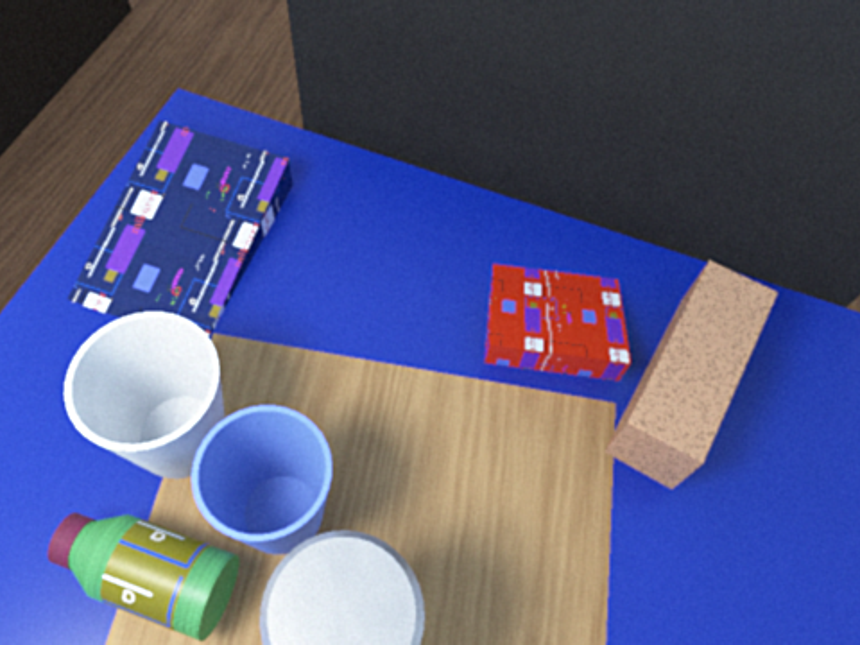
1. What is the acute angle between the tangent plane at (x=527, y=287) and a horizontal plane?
19 degrees
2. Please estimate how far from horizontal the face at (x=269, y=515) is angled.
0 degrees
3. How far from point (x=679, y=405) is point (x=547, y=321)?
4.2 inches
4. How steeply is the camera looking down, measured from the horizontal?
61 degrees
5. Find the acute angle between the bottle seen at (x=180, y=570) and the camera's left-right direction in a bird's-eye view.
18 degrees
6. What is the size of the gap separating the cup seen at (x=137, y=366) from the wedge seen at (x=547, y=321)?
6.9 inches
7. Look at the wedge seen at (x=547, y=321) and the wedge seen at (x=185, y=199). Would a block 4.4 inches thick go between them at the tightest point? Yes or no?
Yes
